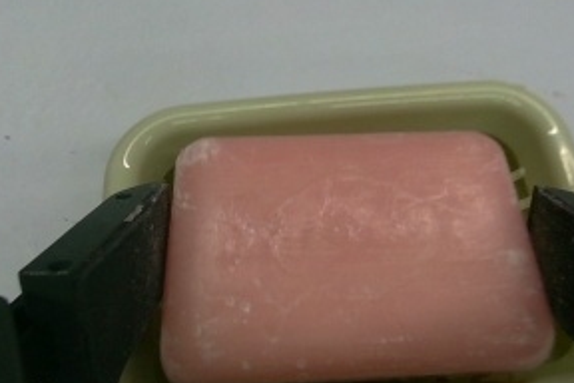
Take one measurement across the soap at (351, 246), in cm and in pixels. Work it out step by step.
Physical size ≈ 5.0 cm
Edge pixels: (346, 137), (358, 380)
Apparent size = sqrt((358 - 346)^2 + (380 - 137)^2) = 243 px
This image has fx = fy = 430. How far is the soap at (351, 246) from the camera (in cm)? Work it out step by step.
Distance from the camera = focal length * physical size / apparent size = 430 * 5.0 / 243 = 8.8 cm
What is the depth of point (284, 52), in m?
0.17
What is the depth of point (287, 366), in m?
0.08
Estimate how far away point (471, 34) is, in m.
0.17
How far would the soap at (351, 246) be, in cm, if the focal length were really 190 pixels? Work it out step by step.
Distance from the camera = focal length * physical size / apparent size = 190 * 5.0 / 243 = 3.9 cm
